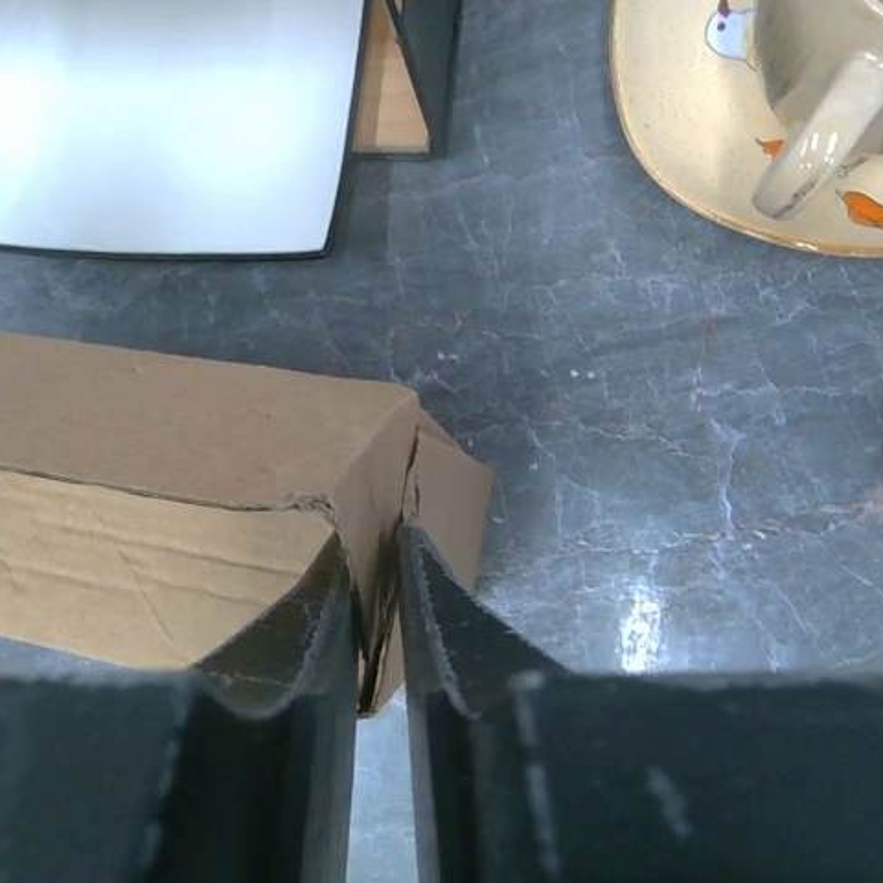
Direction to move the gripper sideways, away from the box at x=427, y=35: left.
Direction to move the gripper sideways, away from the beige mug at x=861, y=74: left.
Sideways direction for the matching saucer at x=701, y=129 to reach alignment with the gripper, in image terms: left.
